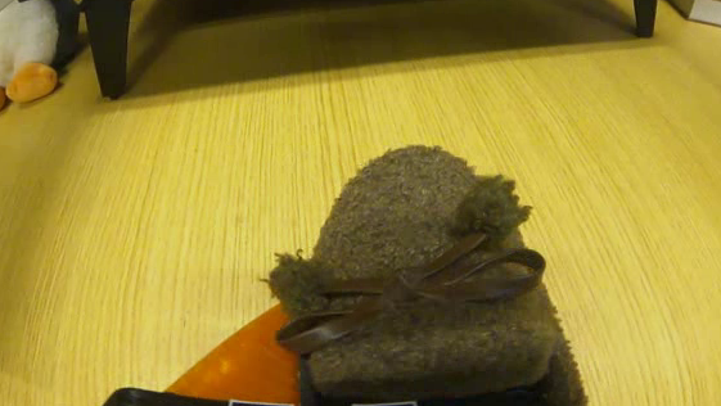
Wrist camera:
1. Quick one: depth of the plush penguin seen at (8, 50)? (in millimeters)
It's roughly 232 millimeters from the lens.
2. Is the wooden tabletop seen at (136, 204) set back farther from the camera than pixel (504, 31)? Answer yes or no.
no
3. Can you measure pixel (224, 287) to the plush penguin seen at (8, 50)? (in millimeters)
It comes to 301 millimeters.
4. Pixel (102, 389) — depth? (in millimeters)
Roughly 147 millimeters from the viewpoint.
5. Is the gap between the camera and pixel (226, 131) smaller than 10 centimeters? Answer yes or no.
no
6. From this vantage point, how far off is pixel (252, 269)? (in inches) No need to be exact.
That's 7 inches.
